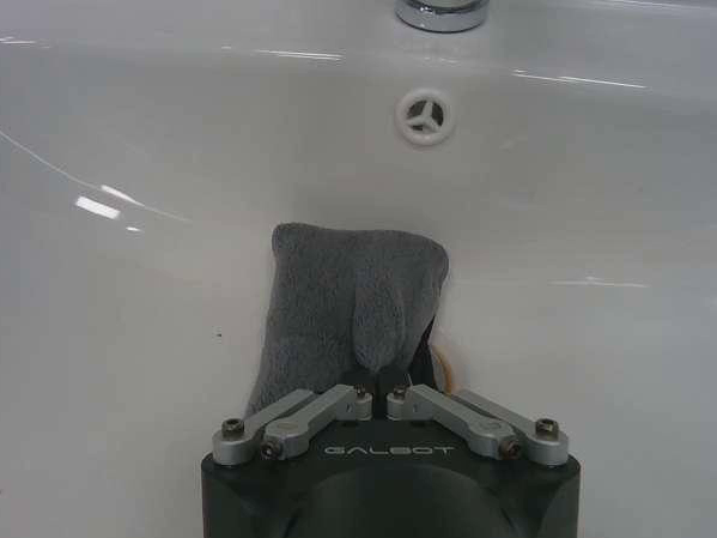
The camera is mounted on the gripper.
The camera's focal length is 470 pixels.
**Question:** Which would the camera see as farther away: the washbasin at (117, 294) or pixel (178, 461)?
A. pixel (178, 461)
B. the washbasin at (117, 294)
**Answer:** B.

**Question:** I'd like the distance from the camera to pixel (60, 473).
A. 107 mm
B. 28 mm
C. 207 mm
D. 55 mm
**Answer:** C.

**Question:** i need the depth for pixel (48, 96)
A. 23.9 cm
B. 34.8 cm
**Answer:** A.

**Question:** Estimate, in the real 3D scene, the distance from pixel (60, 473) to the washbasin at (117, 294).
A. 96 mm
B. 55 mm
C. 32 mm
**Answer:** A.

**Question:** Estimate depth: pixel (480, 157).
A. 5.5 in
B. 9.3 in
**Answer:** B.

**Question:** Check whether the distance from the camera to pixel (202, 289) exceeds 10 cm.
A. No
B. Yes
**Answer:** B.

